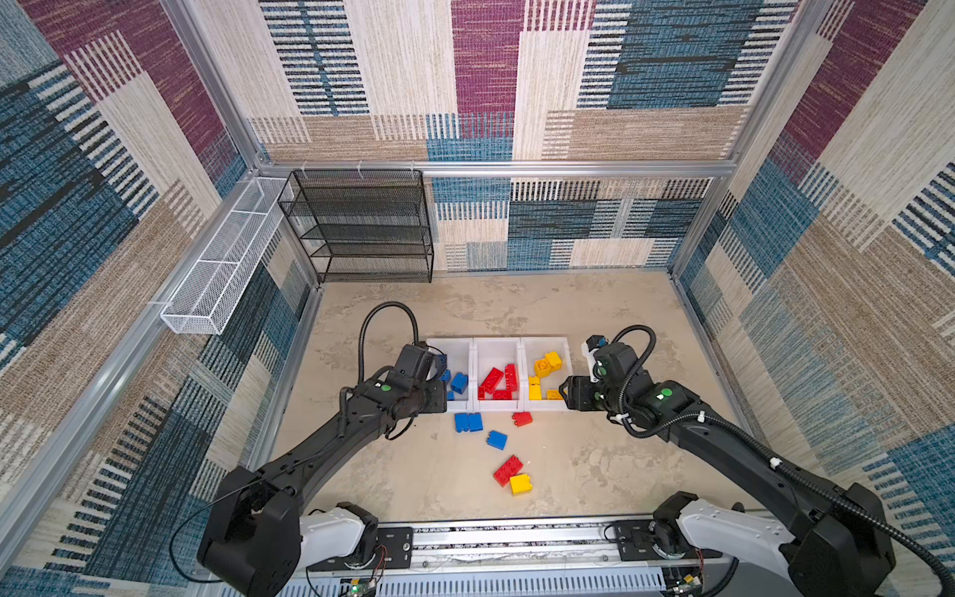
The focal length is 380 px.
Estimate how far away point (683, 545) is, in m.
0.650
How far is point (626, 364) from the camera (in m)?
0.617
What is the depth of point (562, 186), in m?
1.037
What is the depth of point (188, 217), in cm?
74.1
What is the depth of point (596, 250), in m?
1.215
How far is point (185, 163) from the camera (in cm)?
73.1
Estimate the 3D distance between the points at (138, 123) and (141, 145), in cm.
3.3
